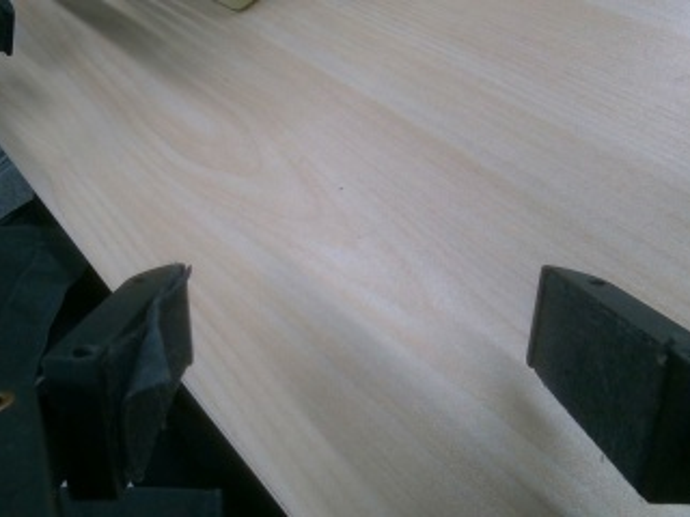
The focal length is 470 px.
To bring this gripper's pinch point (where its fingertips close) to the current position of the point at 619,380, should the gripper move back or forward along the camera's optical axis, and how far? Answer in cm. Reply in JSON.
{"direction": "back", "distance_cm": 4.0}

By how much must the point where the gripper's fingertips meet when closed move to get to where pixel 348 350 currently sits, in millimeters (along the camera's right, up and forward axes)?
(-1, -19, 16)

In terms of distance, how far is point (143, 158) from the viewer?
0.573ft

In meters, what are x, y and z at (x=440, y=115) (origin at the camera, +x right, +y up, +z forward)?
(0.033, 0.049, 0.163)

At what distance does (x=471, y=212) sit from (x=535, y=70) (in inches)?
2.48

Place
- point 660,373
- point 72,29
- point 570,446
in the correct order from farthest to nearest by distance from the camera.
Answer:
point 72,29
point 570,446
point 660,373

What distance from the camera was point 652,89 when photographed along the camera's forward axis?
15.6 centimetres

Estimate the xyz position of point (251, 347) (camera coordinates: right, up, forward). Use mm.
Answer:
(-27, -26, 133)

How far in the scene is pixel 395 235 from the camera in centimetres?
14.4

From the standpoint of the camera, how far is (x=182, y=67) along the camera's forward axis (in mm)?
195

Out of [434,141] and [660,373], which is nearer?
[660,373]

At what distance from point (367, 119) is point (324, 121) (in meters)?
0.02

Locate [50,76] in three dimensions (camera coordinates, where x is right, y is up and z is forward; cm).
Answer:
(-13.6, 8.4, 20.7)

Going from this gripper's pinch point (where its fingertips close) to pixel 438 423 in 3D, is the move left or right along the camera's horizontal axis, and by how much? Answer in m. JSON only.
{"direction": "right", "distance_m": 0.021}

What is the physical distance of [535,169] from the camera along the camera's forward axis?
148 millimetres

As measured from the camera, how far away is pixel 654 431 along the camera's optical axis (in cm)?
6.6

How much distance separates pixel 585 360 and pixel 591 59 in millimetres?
128

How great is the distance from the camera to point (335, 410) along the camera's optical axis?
122 mm

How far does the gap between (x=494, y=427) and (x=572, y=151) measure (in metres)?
0.09

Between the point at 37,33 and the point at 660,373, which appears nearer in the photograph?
the point at 660,373

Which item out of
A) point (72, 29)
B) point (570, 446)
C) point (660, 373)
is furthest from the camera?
point (72, 29)

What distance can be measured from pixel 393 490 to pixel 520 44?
155mm

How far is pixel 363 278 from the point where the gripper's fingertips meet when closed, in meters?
0.03

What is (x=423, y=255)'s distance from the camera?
0.14m

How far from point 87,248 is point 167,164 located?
4.2cm

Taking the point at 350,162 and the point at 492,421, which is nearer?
the point at 492,421

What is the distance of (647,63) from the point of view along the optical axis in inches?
6.33
